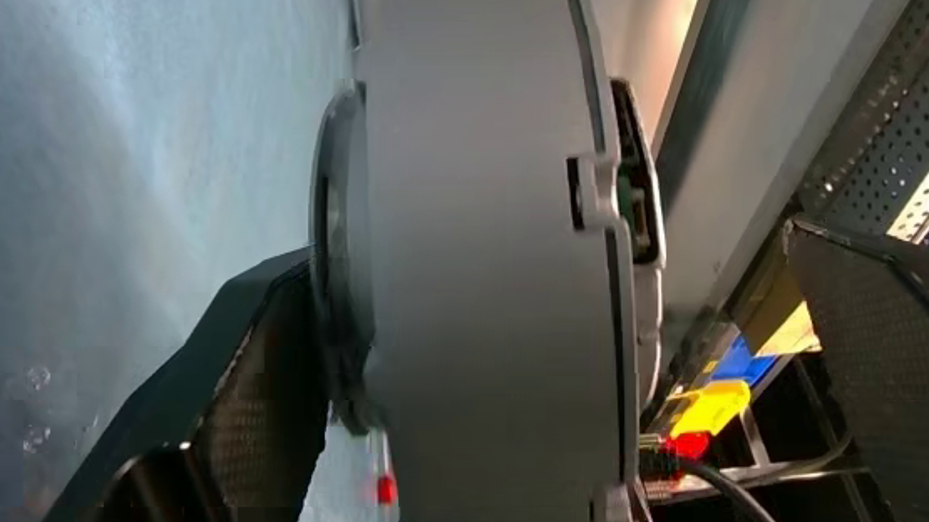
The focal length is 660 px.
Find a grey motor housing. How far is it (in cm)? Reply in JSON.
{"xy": [489, 241], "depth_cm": 7.5}
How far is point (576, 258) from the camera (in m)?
0.076
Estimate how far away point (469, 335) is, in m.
0.075
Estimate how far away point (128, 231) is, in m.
0.154
